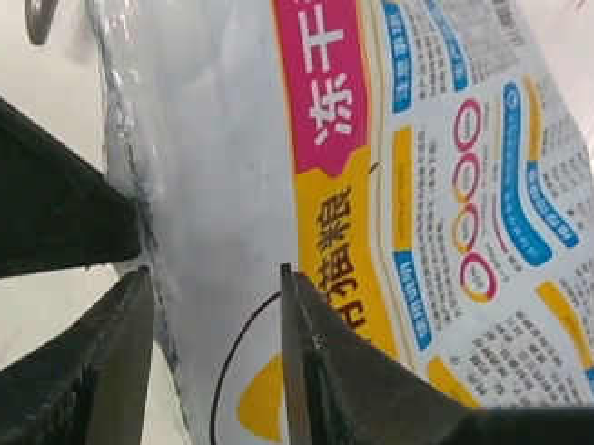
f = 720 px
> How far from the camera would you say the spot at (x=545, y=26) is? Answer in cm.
Somewhere near 41.2 cm.
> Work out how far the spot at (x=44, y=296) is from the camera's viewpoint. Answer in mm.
It's 466 mm away.
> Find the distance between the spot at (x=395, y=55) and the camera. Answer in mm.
About 201 mm.
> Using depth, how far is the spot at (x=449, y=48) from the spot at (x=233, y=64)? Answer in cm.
It's about 9.4 cm.
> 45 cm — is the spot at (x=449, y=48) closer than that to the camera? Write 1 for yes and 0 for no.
1
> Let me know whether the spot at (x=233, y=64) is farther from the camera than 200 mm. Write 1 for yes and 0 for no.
0
